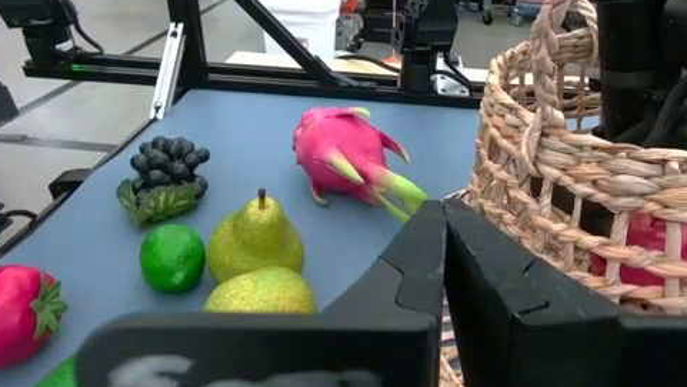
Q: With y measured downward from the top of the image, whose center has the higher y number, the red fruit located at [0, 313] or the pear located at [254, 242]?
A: the red fruit
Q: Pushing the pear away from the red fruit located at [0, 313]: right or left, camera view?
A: right
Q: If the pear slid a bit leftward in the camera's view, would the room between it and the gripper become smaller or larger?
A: larger
